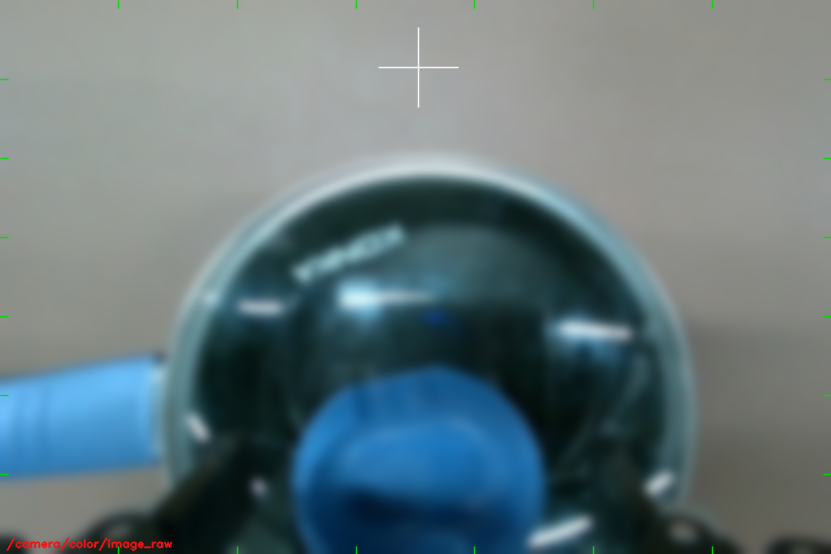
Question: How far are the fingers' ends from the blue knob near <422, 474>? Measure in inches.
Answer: That's about 1.3 in.

